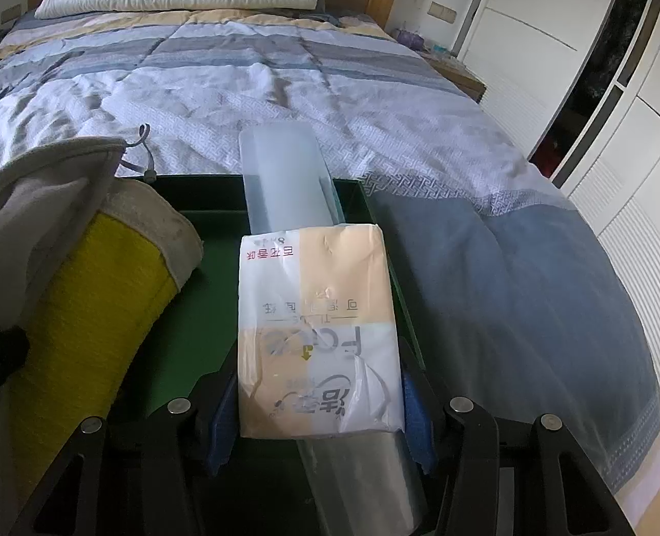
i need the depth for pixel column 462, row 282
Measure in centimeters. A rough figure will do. It's roughly 20 cm from the lens.
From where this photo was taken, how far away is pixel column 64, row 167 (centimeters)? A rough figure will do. Its depth is about 10 cm.
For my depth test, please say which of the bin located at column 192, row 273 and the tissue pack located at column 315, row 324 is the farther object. My answer is the bin.
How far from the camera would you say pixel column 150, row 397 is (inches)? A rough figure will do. Pixel column 150, row 397 sits about 5 in away.
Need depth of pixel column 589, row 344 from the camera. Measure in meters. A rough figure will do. Pixel column 589, row 344 sits about 0.19 m away.
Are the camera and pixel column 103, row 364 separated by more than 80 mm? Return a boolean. true
